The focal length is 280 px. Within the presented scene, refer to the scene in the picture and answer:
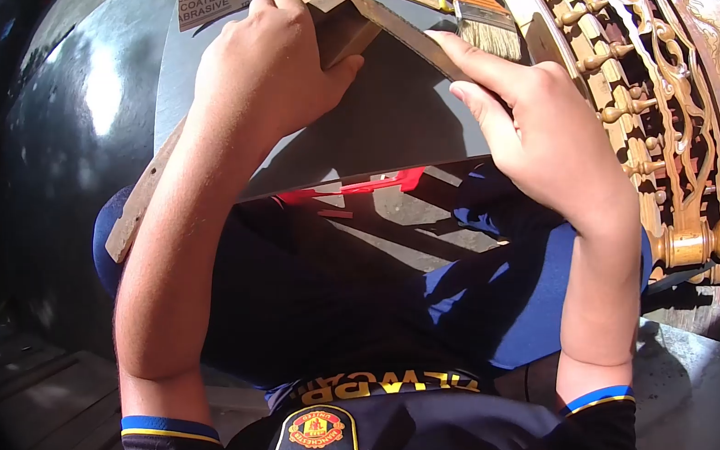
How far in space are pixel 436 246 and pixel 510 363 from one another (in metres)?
0.388

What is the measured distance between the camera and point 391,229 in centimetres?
69.3

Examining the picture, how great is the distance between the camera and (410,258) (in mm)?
694

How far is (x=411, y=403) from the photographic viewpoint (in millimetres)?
213

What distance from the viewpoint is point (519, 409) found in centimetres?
18.6

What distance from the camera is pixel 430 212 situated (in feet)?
2.277

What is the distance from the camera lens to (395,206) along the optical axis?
69.0 centimetres

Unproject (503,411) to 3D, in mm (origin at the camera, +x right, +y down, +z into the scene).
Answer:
(124, 170, 188)

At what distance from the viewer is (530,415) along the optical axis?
0.178 meters

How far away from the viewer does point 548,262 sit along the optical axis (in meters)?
0.293

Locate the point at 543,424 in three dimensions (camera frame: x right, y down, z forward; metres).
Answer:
(0.163, 0.188, 0.168)

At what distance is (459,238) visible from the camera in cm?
69.1

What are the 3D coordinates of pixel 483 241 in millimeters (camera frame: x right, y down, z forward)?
(319, 46, 685)
